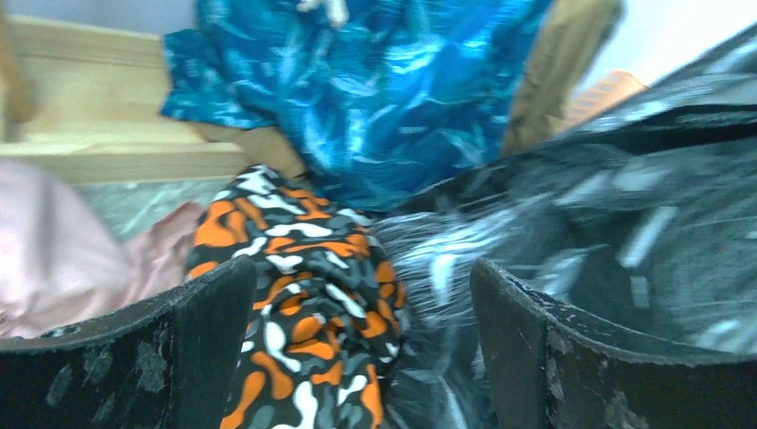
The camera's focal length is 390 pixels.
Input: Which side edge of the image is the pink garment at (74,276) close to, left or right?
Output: left
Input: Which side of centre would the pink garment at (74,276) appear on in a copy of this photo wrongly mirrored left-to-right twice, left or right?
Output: left
